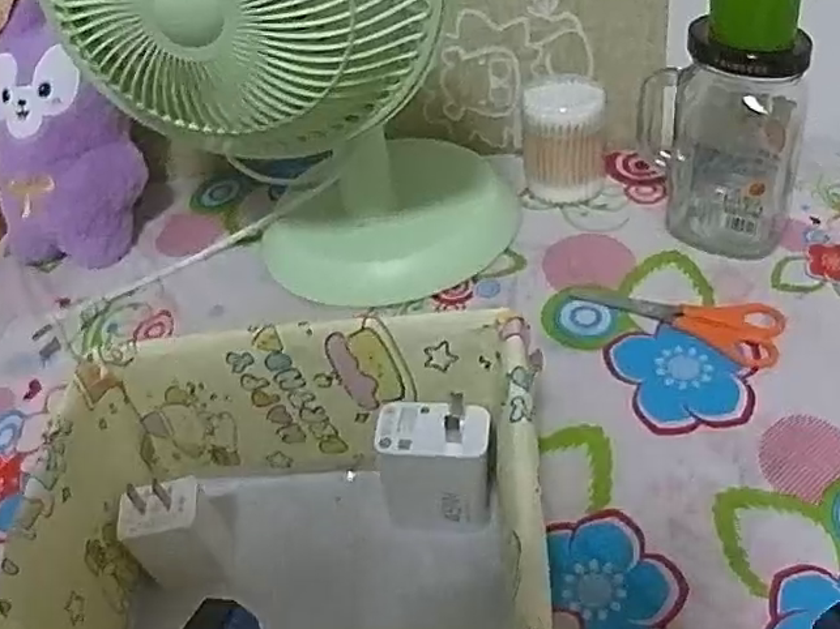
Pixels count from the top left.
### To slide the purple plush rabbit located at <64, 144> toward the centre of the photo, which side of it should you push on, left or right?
Left.

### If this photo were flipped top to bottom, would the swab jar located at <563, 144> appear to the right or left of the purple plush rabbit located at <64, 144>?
Right.

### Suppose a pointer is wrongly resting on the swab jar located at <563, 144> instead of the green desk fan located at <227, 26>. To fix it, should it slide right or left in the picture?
Left.

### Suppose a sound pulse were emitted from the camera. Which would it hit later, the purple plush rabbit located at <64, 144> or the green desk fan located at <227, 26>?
The purple plush rabbit.

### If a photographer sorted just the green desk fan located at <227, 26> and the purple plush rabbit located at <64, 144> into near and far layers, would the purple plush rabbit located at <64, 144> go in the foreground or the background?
The background.

